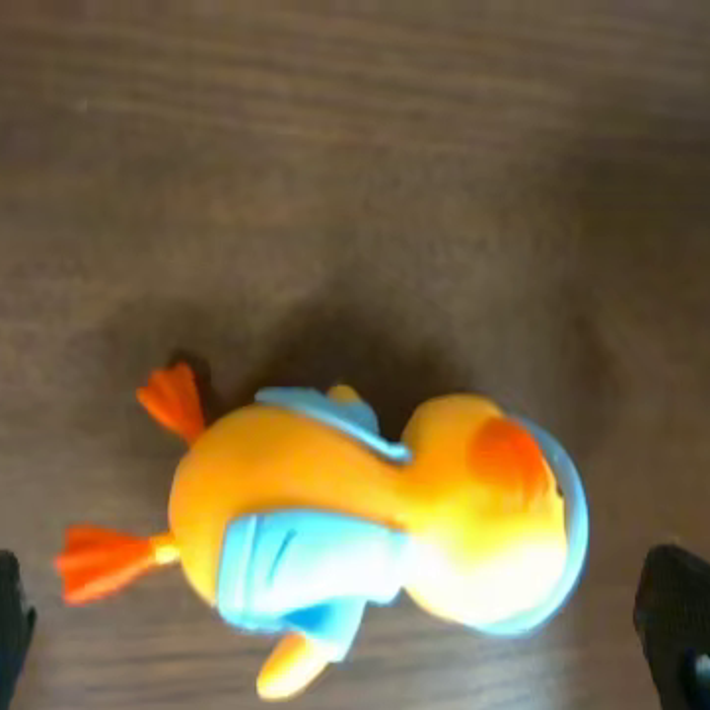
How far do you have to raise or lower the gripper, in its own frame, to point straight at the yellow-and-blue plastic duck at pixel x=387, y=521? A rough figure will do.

In the end effector's frame, the vertical correction needed to align with the yellow-and-blue plastic duck at pixel x=387, y=521 is 1 inch down.

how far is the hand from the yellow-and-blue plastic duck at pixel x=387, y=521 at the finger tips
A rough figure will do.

Straight-line range from the fingertips to the yellow-and-blue plastic duck at pixel x=387, y=521: 2 inches.

